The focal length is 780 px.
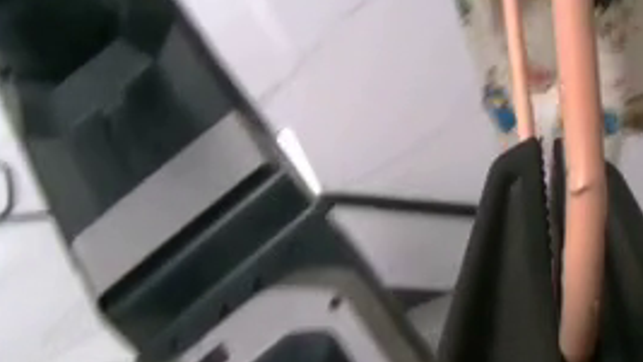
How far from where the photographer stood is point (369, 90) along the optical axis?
1.441 meters

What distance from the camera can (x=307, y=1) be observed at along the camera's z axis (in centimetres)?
160.5

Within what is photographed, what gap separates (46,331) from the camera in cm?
138.8

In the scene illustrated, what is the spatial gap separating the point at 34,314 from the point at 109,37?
94.9 cm

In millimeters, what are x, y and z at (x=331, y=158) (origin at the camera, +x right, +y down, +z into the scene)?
(21, -41, 1393)

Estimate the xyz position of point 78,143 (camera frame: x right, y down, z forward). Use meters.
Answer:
(-0.163, -0.026, 0.576)

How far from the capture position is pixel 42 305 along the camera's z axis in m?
1.418

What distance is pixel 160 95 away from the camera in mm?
564

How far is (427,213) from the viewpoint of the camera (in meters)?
1.274

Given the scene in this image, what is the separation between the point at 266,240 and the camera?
1.658 feet

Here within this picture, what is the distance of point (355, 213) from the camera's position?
1.320 meters

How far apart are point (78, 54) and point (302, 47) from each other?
98.8 centimetres

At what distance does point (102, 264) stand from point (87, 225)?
3.5cm

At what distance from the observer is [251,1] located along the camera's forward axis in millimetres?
1654

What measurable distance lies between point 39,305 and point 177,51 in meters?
0.968

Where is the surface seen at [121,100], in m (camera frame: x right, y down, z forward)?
(-0.135, -0.056, 0.575)
